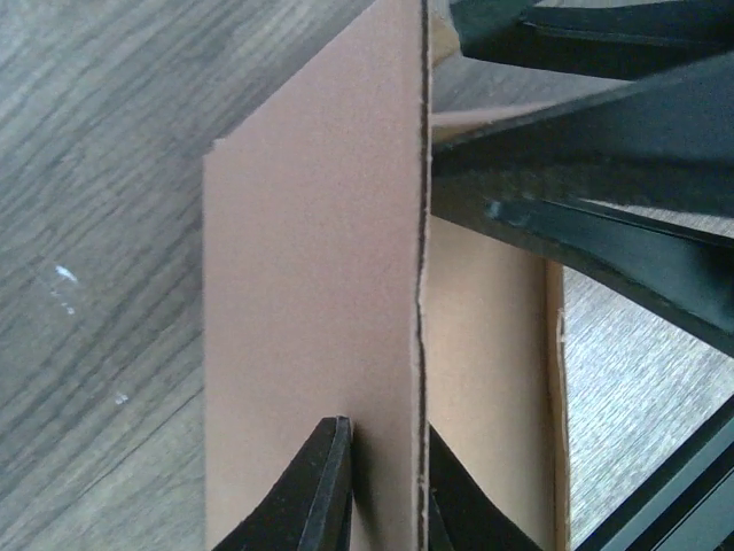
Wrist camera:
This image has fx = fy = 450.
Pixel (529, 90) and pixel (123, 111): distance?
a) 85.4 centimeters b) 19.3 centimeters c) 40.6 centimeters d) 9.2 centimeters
b
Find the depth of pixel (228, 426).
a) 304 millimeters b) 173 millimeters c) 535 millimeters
b
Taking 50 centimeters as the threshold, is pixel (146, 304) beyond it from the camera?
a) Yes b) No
b
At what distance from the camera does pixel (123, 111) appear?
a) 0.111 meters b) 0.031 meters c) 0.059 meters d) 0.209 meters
d
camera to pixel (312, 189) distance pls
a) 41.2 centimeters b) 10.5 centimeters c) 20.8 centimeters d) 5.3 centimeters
b
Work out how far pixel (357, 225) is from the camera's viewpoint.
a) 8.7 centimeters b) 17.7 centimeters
a
